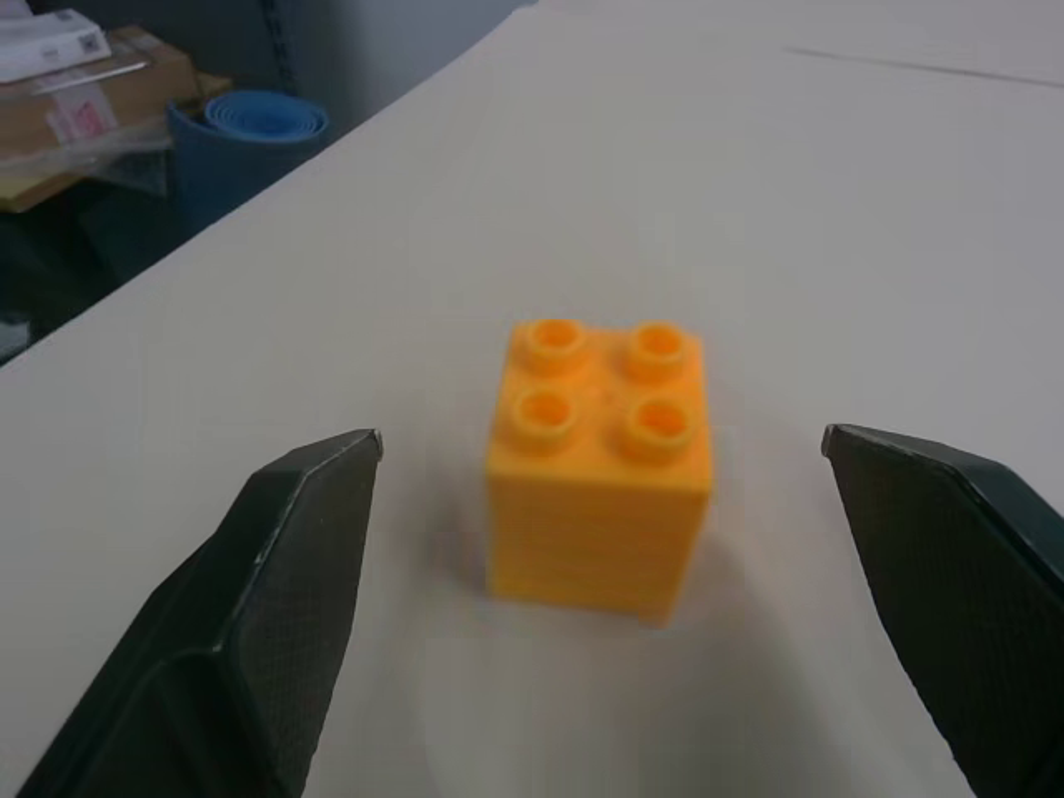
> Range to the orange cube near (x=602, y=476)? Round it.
9 cm
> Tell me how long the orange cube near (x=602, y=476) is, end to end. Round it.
5 cm
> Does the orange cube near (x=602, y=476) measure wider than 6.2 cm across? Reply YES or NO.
NO
